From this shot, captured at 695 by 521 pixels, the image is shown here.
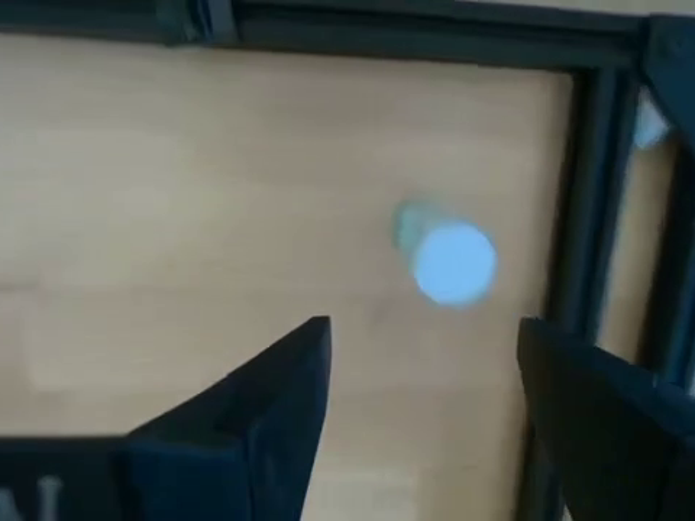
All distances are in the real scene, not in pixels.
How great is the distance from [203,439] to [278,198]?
0.495 feet

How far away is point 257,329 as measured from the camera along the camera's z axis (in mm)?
214

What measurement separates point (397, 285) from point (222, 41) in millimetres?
121

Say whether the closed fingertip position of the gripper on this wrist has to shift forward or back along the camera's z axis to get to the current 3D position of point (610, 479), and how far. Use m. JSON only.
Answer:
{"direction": "back", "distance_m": 0.040}

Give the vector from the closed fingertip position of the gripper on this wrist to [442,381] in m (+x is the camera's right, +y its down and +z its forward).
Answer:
(0.028, 0.042, 0.119)

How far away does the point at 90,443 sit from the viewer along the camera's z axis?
3.6 centimetres

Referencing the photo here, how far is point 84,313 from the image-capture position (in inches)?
8.21

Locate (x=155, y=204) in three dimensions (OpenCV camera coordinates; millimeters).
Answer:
(-79, -23, 198)

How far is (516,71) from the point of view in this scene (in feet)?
0.625

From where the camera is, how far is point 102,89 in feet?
0.608

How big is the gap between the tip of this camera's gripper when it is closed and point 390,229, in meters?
0.102

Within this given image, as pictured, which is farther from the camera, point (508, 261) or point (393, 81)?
point (508, 261)

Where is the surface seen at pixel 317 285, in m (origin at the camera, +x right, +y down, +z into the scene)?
(-0.013, 0.011, 0.211)

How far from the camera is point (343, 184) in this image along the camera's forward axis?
0.199 metres

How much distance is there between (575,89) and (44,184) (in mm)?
223

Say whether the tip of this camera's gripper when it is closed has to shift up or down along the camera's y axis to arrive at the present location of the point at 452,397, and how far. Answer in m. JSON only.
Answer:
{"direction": "down", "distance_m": 0.050}

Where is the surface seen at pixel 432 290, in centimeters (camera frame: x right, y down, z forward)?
(2.7, 0.9, 14.7)

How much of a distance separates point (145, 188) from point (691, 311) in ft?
0.813

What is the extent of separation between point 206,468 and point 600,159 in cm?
19.0

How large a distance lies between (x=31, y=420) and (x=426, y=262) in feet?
0.647

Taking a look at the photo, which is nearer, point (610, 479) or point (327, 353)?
point (610, 479)

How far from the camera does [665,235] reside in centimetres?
20.7

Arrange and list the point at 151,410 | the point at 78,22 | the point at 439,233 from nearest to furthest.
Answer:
1. the point at 439,233
2. the point at 78,22
3. the point at 151,410

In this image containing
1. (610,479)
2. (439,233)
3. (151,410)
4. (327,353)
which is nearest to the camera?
(610,479)

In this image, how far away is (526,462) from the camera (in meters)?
0.241

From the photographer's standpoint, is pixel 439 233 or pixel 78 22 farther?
pixel 78 22

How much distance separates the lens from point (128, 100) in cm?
18.7
